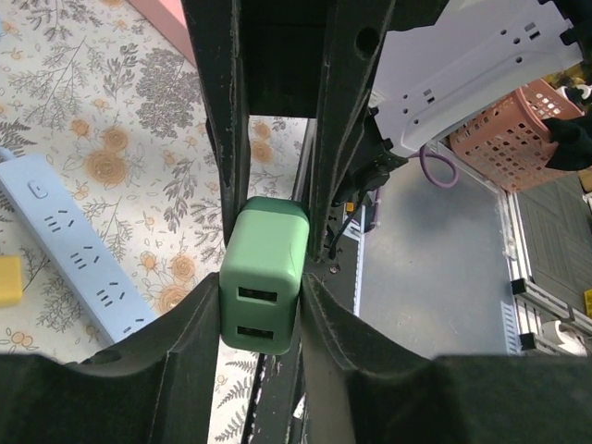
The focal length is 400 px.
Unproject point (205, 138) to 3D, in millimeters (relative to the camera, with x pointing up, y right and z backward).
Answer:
(113, -122, -530)

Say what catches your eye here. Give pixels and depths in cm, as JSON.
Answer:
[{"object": "strip", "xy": [72, 245], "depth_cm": 35.2}, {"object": "plug", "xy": [265, 274], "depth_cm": 12.1}]

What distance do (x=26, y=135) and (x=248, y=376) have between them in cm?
34.8

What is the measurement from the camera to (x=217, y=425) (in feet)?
1.276

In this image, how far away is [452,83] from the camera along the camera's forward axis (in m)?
0.438

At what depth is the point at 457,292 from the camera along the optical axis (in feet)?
2.324

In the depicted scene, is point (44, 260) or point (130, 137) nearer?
point (44, 260)

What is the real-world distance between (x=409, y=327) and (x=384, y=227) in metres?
0.164

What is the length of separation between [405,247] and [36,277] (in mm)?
535

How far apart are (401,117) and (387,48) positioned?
34.9 cm

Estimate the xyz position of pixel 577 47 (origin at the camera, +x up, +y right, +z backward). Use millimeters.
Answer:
(157, 253, -376)

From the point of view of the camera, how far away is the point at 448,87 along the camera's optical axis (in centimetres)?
44.2

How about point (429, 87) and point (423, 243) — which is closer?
point (429, 87)

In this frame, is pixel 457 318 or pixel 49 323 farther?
pixel 457 318

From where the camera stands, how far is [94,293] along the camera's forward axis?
0.347 meters

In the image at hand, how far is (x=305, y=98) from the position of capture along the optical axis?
18.8 centimetres

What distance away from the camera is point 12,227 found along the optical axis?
354mm

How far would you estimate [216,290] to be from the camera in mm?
120
